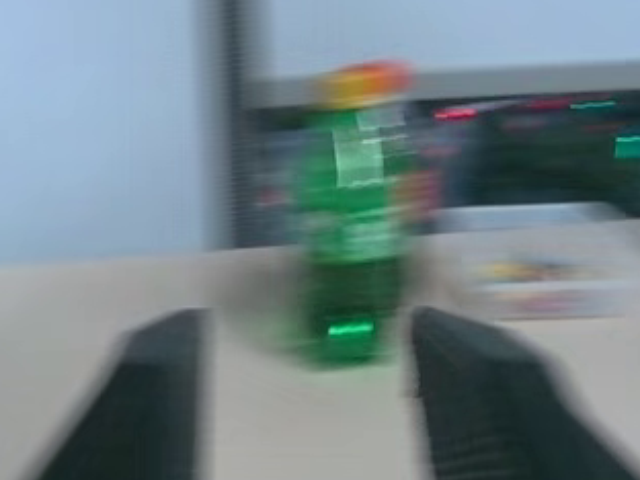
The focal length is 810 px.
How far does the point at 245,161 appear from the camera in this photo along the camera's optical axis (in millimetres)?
830

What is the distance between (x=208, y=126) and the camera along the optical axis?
0.812m

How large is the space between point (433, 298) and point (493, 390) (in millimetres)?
461

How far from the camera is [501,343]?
3.56 inches

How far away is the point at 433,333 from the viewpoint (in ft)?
0.324

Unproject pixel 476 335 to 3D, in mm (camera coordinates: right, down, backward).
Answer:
(18, 11, -94)

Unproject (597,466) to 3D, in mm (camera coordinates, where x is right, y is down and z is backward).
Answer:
(25, 20, -74)

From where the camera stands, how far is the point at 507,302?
0.535 m

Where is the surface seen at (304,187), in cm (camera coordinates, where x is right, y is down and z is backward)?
(-0.9, -2.7, -43.3)

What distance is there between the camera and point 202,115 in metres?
0.807

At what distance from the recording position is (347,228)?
0.430 metres

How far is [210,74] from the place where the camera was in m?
0.798

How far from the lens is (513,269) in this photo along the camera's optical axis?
1.893 ft
